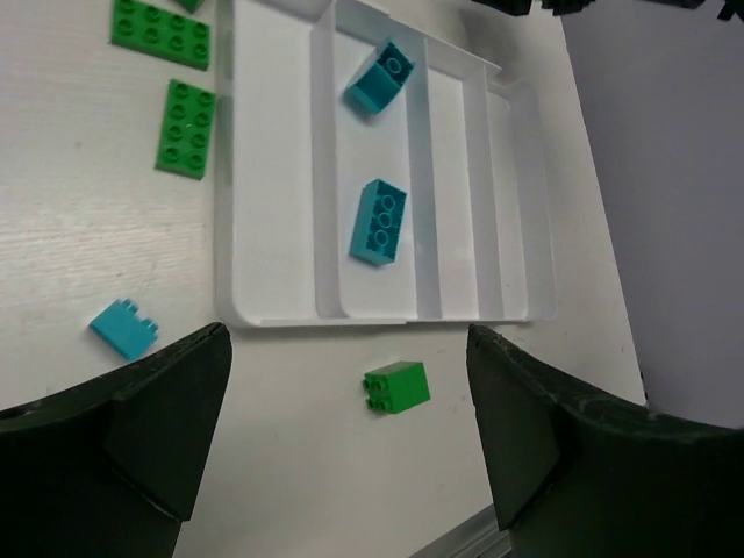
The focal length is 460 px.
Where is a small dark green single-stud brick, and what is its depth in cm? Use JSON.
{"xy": [396, 388], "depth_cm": 35.6}
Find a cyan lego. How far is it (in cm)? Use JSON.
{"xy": [130, 334], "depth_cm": 25.8}
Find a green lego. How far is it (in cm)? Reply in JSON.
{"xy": [190, 105], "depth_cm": 31.5}
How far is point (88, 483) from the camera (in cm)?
7.4
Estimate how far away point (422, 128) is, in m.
0.42
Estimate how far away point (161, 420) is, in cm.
9.9
